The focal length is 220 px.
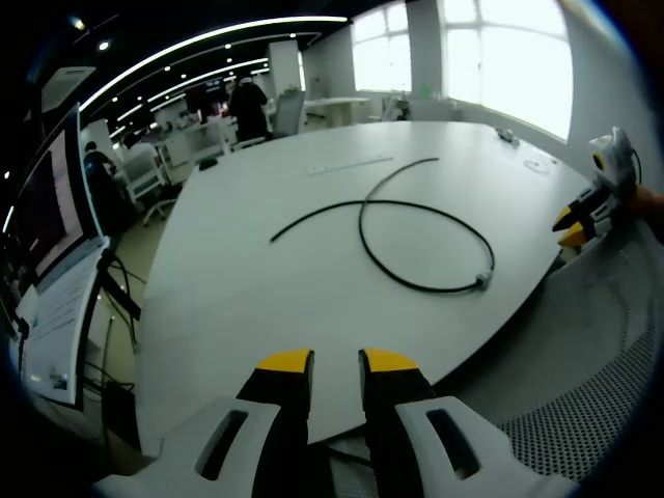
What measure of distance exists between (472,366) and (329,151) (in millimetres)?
773

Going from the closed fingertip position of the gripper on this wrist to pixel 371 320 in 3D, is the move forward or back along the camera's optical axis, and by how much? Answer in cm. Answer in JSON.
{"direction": "forward", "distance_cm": 14.4}

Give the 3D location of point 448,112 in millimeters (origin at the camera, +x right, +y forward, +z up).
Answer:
(924, 1360, 1128)

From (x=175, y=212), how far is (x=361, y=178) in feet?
1.857

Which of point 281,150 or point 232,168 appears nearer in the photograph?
point 232,168

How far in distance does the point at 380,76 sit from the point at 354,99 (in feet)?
2.389

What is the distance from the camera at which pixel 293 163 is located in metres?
0.697

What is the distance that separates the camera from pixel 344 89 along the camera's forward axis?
3.485m

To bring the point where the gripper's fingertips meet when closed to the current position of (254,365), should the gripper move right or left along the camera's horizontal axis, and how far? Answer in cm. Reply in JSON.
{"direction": "left", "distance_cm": 9.8}

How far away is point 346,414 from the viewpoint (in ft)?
0.580

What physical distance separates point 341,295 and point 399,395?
0.230 m

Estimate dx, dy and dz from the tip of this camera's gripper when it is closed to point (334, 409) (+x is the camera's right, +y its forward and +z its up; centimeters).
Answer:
(-0.4, 6.7, -10.3)

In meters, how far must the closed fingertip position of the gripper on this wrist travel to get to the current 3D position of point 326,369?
0.125

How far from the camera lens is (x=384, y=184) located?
0.524 m

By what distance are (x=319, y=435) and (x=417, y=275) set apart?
247mm

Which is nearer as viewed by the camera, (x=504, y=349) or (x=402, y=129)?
(x=504, y=349)

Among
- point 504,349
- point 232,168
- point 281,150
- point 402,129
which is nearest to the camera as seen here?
point 504,349

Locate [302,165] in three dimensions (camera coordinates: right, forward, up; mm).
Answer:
(-106, 666, 275)

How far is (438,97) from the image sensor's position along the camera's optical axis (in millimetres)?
2098

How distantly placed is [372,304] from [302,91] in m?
1.323

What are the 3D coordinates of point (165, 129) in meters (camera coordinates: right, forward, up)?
(-4.375, 3.736, 3.137)

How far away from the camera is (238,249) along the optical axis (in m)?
0.381

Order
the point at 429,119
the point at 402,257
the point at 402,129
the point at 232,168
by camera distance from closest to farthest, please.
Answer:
the point at 402,257 → the point at 232,168 → the point at 402,129 → the point at 429,119

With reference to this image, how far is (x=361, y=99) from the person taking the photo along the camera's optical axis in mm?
2754

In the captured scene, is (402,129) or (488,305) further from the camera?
(402,129)

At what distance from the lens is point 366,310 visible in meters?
0.271

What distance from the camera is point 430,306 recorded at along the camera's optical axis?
26.5cm
